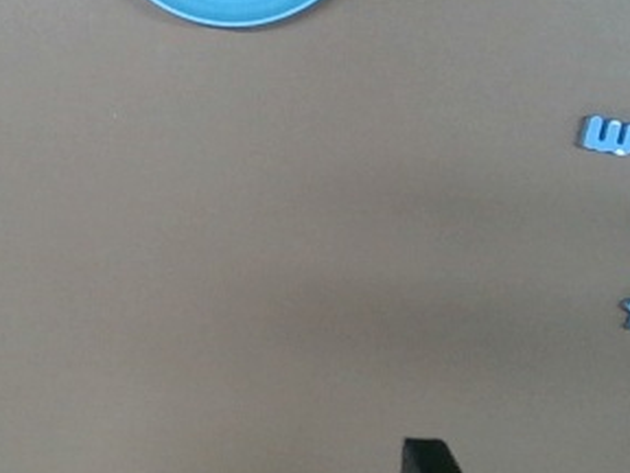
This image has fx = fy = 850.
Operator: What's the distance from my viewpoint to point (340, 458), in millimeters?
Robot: 678 mm
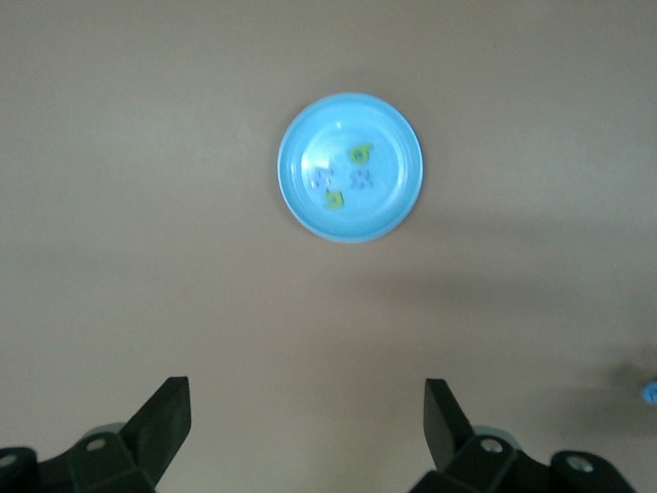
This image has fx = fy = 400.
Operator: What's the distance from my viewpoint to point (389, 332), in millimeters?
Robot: 612 mm
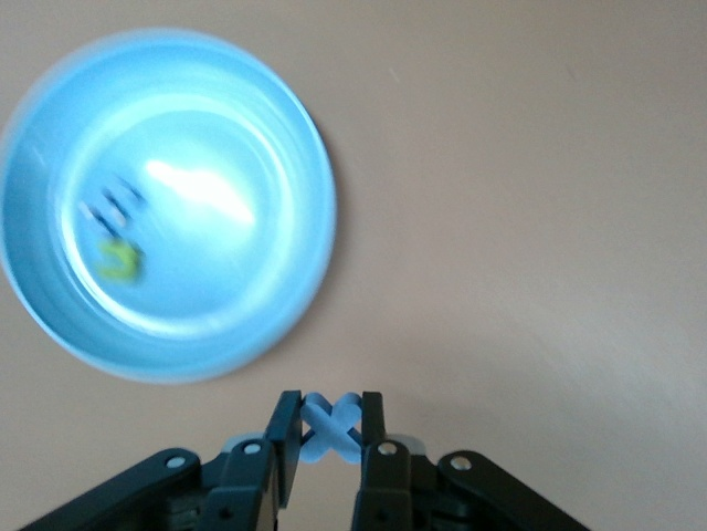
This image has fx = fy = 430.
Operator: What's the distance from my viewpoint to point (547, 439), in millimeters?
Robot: 260 mm
